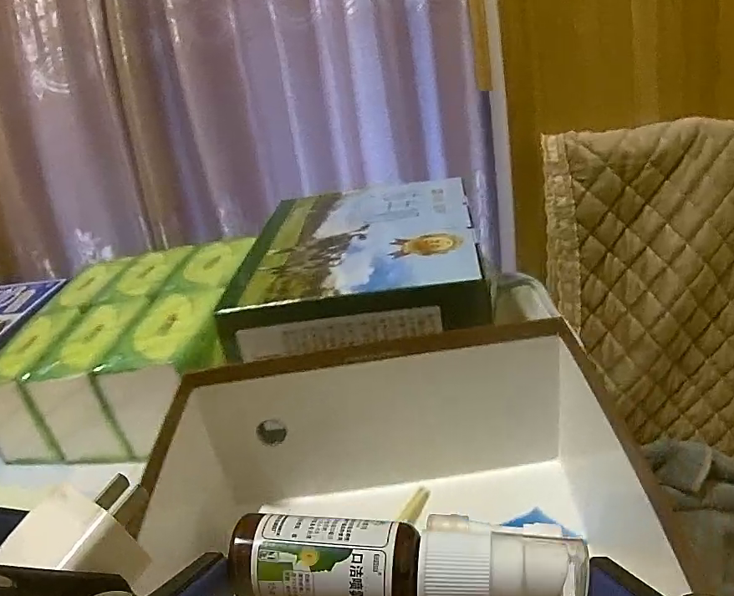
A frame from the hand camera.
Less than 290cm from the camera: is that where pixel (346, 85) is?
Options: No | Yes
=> Yes
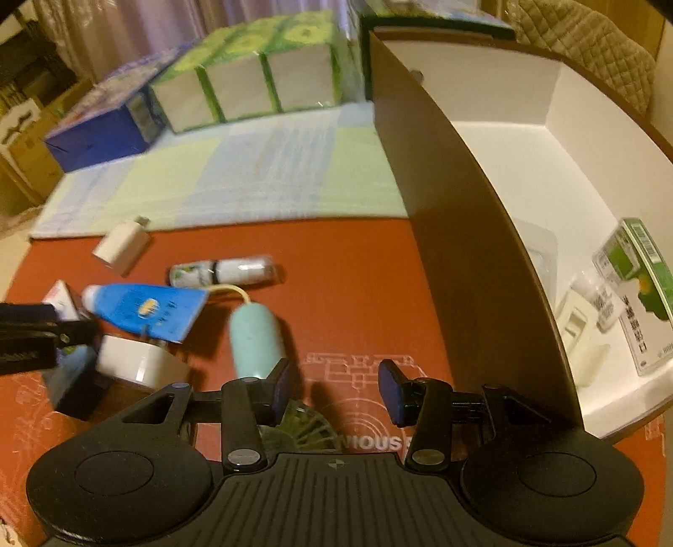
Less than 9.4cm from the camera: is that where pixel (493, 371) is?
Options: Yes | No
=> No
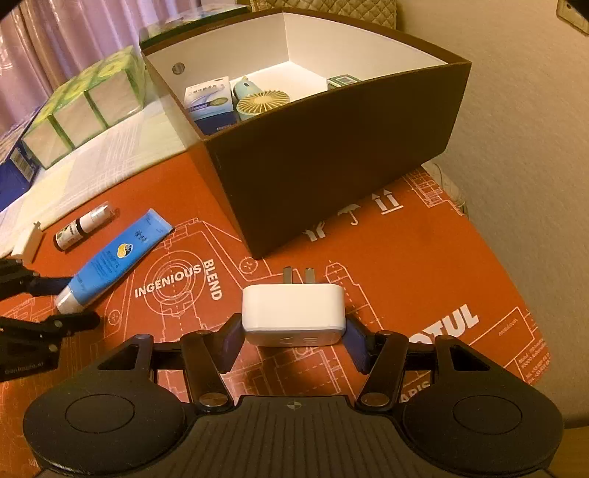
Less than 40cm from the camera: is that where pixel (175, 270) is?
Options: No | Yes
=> Yes
